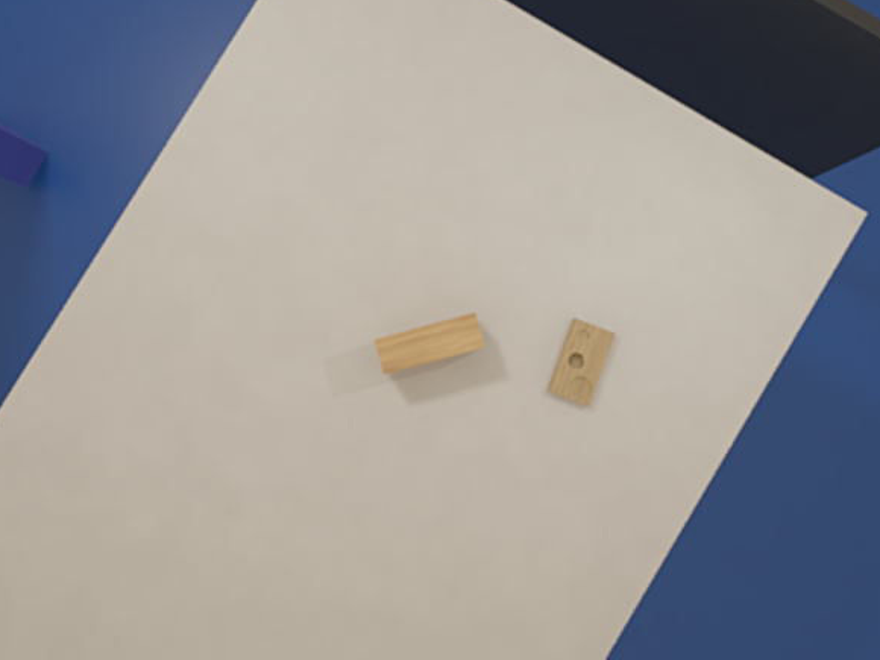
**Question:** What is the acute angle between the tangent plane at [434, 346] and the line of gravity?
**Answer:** 90 deg

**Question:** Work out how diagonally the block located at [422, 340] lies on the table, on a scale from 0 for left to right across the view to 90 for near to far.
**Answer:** 15 deg

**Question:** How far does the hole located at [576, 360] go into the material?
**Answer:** 0.012 m

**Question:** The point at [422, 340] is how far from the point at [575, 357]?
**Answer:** 0.211 m

